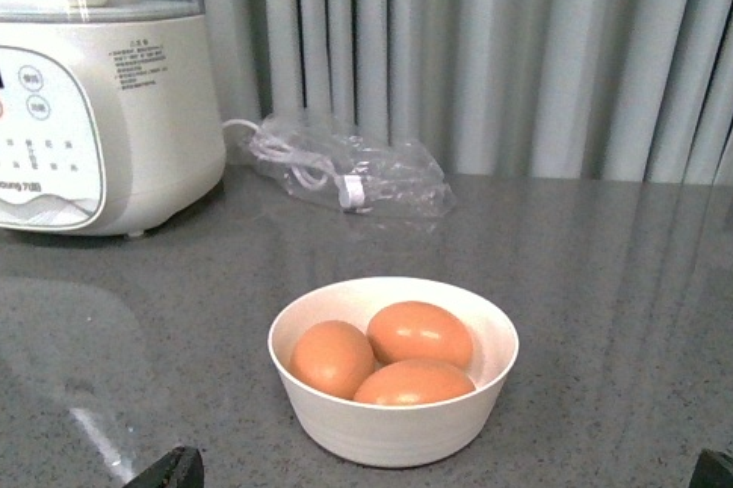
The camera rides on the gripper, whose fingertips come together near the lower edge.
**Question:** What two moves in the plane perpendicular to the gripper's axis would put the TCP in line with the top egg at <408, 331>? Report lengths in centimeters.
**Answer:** 0.2 centimeters right, then 8.4 centimeters down.

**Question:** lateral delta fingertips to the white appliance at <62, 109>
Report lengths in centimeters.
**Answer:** 23.6 centimeters left.

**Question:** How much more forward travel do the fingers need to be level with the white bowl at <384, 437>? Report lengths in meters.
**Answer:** 0.121 meters.

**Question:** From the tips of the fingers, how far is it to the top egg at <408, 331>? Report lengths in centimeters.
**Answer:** 20.9 centimeters.

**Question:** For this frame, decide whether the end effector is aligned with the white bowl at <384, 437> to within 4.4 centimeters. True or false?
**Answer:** False.

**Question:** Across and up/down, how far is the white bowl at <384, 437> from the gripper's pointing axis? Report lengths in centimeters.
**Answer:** 1.0 centimeters left, then 9.5 centimeters down.

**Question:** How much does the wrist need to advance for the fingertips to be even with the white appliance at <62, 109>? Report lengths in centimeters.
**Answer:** 36.1 centimeters.

